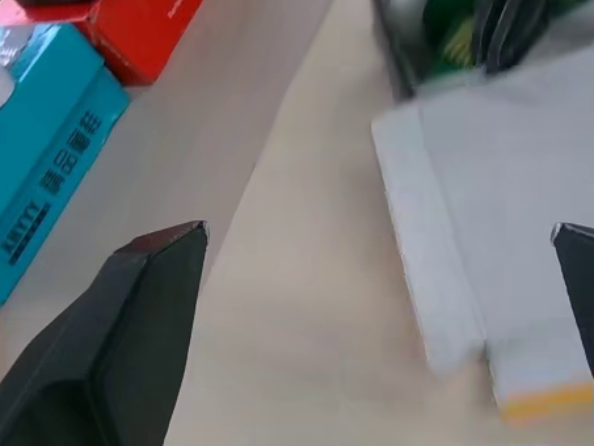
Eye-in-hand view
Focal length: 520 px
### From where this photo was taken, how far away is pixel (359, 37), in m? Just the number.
0.351

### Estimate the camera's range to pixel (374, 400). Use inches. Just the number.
8.6

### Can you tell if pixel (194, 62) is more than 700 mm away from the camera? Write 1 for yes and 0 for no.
0

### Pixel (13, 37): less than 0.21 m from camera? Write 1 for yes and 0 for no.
0

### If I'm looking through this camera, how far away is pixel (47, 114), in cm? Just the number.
37.9

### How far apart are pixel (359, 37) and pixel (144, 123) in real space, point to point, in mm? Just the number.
180

